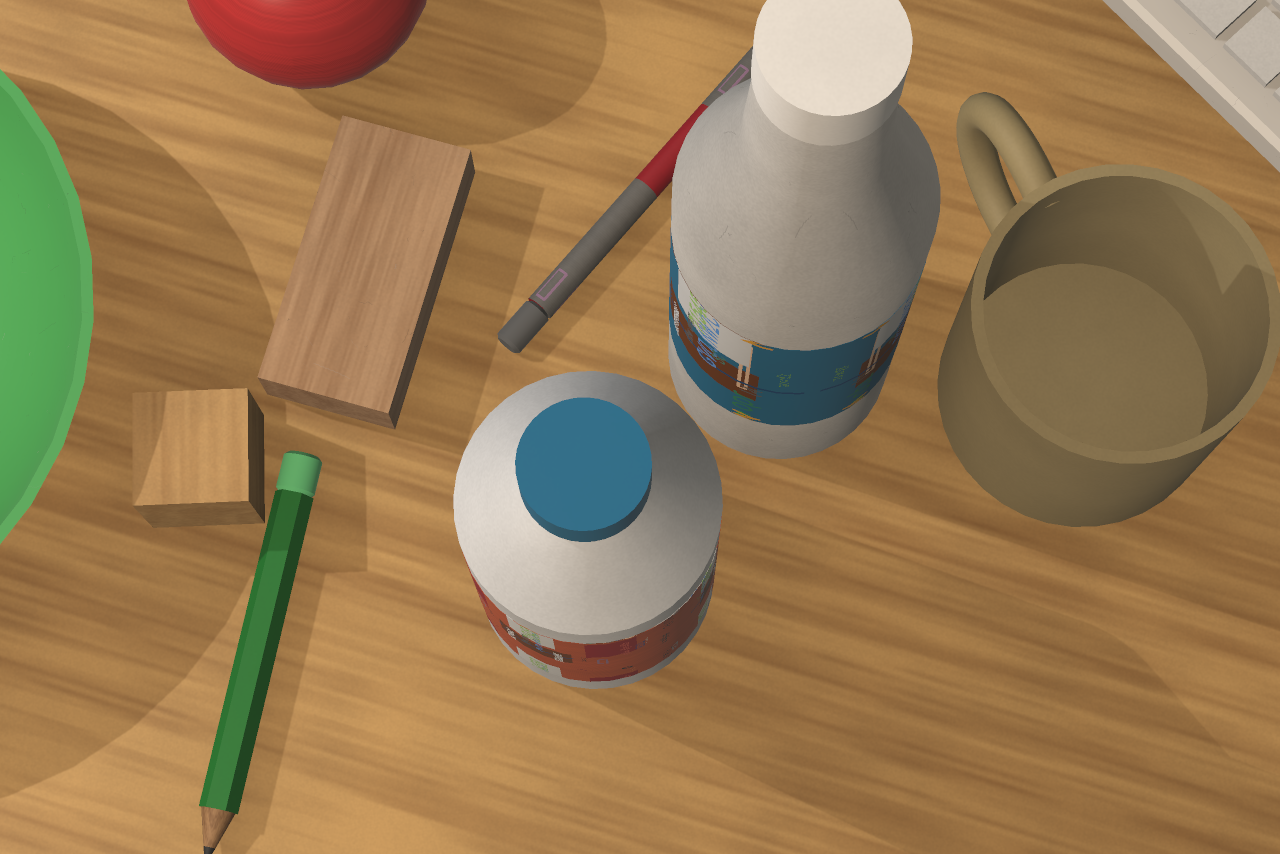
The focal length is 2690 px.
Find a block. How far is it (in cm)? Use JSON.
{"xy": [367, 272], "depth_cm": 72.0}
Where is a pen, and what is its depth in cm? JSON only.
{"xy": [609, 227], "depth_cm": 73.4}
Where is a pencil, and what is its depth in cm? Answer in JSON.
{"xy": [258, 644], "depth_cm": 70.7}
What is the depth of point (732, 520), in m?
0.724
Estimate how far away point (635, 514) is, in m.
0.594
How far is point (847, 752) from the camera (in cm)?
70.9
